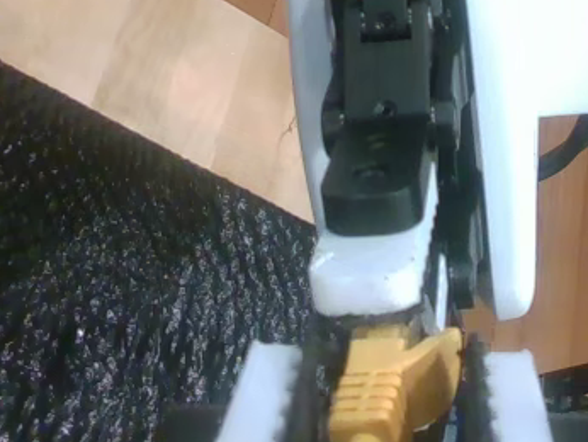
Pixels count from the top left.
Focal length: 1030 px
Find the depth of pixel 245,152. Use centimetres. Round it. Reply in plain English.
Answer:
Pixel 245,152 lies at roughly 72 centimetres from the camera.
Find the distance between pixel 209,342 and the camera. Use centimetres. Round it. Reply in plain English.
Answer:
Pixel 209,342 lies at roughly 56 centimetres from the camera.
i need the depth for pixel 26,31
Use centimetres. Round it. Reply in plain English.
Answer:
From the viewpoint of this photo, pixel 26,31 is 66 centimetres away.
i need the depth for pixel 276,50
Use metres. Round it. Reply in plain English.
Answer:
Looking through the camera, pixel 276,50 is about 0.76 metres away.
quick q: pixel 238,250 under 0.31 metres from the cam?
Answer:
no
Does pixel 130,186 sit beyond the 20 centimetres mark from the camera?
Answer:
yes
